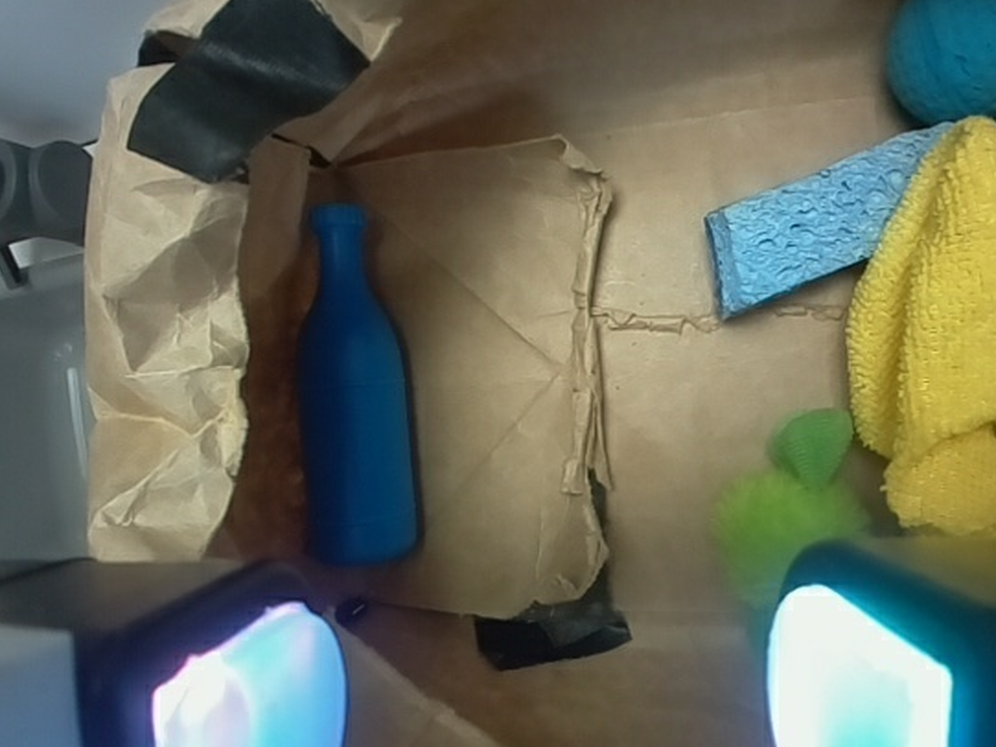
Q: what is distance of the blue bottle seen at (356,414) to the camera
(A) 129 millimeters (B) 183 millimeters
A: (B)
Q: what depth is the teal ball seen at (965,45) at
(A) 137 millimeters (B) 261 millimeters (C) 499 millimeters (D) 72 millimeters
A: (A)
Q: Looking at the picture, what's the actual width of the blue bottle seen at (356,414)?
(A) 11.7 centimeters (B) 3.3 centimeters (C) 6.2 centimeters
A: (B)
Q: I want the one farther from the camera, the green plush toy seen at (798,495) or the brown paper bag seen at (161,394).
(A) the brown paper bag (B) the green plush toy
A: (B)
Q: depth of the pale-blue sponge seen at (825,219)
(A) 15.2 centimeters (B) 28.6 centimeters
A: (A)
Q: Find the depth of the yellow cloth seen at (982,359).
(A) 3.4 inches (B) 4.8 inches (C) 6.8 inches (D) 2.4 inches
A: (B)
